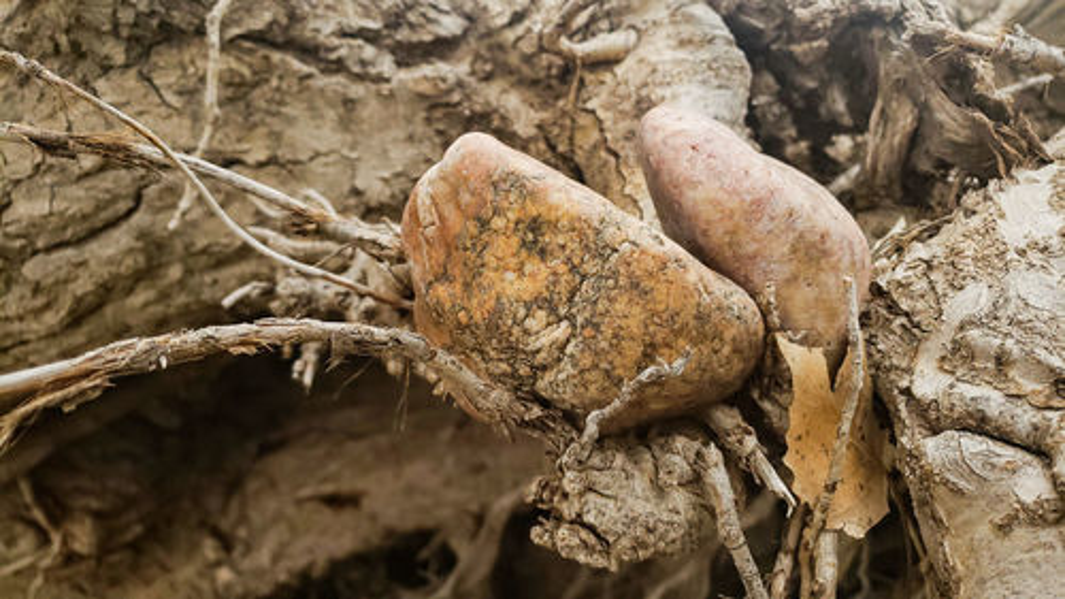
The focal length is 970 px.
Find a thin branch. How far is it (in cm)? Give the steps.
Position in the image: (844, 414)
Opposite edges: (818, 533), (853, 280)
Apparent span = sqrt((853 - 818)^2 + (533 - 280)^2) = 255 px
Actual span ≈ 6.2 cm
Depth = focal length * actual span / apparent span = 970 * 6.2 / 255 = 23.6 cm
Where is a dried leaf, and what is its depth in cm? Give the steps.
Position in the image: (821, 440)
Opposite edges: (782, 335), (863, 536)
Apparent span = sqrt((863 - 782)^2 + (536 - 335)^2) = 217 px
Actual span ≈ 5.5 cm
Depth = focal length * actual span / apparent span = 970 * 5.5 / 217 = 24.6 cm
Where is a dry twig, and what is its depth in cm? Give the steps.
Position in the image: (746, 448)
Opposite edges: (712, 406), (793, 508)
Apparent span = sqrt((793 - 712)^2 + (508 - 406)^2) = 130 px
Actual span ≈ 3.4 cm
Depth = focal length * actual span / apparent span = 970 * 3.4 / 130 = 25.4 cm
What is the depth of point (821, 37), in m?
0.324
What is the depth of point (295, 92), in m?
0.340
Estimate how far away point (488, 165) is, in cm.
23.3
